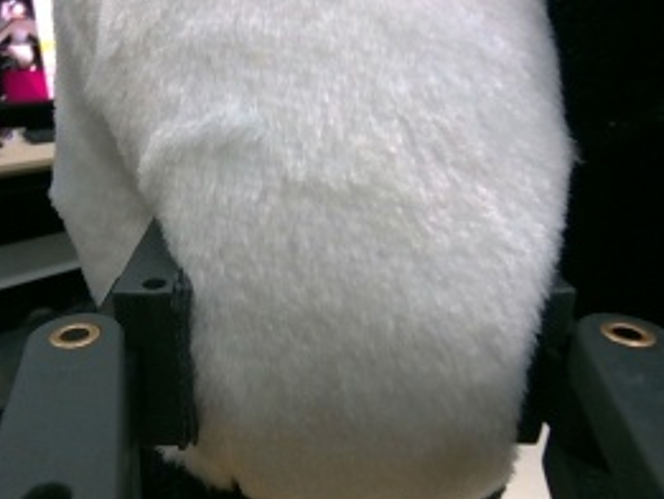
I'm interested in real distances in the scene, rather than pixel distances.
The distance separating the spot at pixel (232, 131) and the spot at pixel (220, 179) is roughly 0.7 centimetres.
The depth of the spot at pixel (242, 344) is 7.7 centimetres.
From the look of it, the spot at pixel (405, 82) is 7.9 centimetres from the camera.
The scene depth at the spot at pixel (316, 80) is 7.9 centimetres.
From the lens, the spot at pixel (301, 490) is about 8.2 centimetres away.
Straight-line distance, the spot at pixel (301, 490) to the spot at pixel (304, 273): 3.4 centimetres.
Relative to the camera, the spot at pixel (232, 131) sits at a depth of 7.8 centimetres.
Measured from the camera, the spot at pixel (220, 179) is 7.8 centimetres away.
